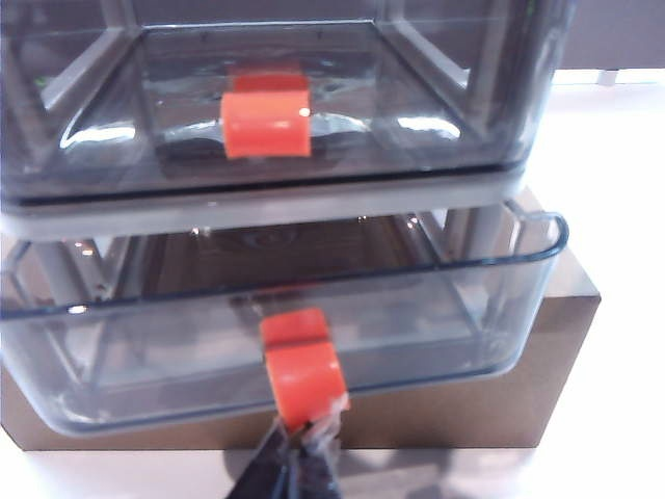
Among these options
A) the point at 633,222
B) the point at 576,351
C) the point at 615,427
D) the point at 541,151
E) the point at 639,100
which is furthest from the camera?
the point at 639,100

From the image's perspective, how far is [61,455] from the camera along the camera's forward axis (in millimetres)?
212

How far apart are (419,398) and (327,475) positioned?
0.126 m

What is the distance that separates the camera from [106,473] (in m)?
0.206

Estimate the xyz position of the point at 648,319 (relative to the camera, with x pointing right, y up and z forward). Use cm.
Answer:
(18.8, -4.2, 29.0)

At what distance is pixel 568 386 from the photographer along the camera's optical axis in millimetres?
248

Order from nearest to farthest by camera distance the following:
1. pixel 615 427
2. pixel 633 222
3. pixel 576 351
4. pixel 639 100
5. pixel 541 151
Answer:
1. pixel 576 351
2. pixel 615 427
3. pixel 633 222
4. pixel 541 151
5. pixel 639 100

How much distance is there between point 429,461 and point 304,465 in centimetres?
15.1

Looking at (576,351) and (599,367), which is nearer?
(576,351)

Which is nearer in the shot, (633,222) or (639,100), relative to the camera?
(633,222)

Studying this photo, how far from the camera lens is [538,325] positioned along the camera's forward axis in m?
0.175

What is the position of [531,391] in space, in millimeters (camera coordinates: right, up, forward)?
(78, -58, 195)

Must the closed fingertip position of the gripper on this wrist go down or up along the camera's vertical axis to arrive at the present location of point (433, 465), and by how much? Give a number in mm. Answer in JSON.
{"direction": "down", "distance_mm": 58}

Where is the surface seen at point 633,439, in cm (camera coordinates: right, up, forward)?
(13.8, -8.9, 22.4)

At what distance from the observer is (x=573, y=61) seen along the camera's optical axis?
59.3 cm

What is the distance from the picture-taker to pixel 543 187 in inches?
16.73

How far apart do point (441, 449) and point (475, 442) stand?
0.016 meters

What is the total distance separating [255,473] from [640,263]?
0.342 meters

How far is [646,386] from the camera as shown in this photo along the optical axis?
248 mm

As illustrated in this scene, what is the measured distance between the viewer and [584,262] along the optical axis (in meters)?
0.336

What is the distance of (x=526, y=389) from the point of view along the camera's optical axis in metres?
0.194

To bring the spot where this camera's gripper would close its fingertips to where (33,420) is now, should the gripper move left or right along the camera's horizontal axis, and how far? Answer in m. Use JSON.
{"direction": "left", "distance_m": 0.126}

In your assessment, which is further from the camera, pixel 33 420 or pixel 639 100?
pixel 639 100

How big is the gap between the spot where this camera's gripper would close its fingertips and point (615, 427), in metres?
0.200

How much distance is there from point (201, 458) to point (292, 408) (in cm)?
14.1

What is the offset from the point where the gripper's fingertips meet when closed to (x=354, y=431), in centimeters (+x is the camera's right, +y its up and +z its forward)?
(1.5, -4.3, 11.8)

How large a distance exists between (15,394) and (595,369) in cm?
28.2
